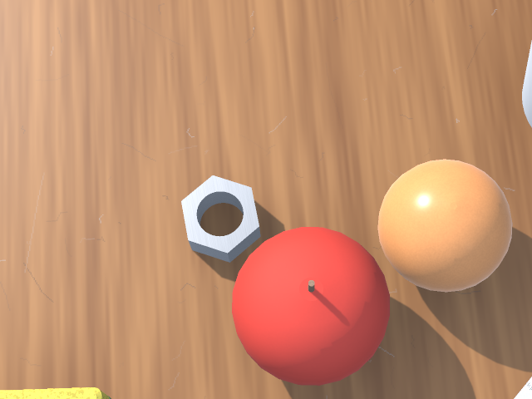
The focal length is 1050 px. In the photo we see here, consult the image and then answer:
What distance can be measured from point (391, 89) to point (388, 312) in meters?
0.122

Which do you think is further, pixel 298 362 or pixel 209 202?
pixel 209 202

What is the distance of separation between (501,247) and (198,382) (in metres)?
0.144

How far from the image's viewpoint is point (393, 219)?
436 millimetres

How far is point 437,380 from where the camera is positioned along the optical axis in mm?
460

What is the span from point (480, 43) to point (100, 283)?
214mm

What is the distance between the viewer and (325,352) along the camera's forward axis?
0.413 meters

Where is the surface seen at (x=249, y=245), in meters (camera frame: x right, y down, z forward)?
(-0.007, 0.021, 0.481)

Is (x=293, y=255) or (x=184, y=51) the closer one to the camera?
(x=293, y=255)

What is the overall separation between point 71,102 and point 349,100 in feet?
0.438

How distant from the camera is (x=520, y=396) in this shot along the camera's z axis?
45.7 centimetres

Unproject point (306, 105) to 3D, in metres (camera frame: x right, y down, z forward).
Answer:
(0.019, -0.045, 0.502)

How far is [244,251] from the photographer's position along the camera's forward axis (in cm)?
48.1

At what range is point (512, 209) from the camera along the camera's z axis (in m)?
0.483

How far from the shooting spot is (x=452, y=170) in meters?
0.436

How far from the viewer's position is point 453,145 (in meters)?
0.493

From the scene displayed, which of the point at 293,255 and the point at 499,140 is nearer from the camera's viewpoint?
the point at 293,255

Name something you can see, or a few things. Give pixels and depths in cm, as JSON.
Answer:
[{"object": "ball", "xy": [445, 225], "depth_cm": 42.4}]
